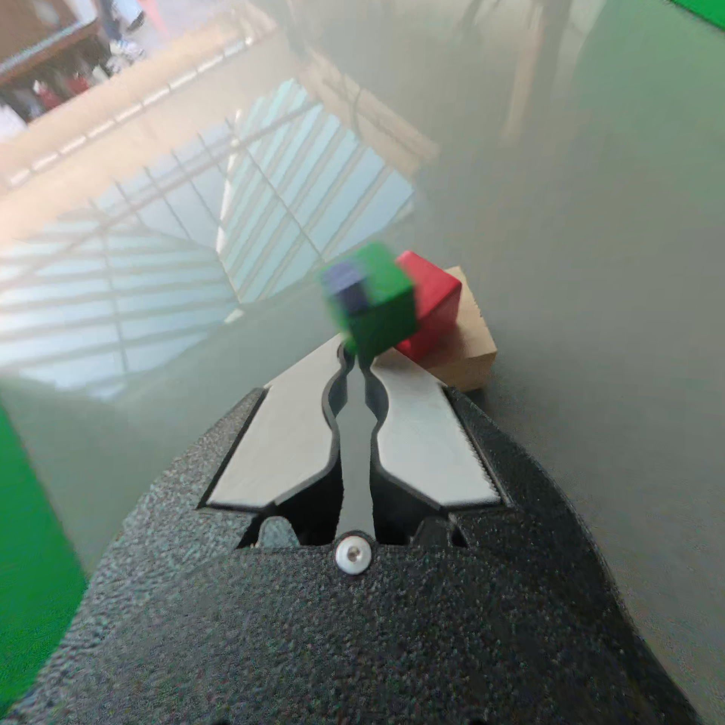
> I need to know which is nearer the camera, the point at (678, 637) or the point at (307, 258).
point at (678, 637)
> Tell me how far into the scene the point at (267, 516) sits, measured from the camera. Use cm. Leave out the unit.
6.2
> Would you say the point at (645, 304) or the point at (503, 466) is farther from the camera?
point at (645, 304)
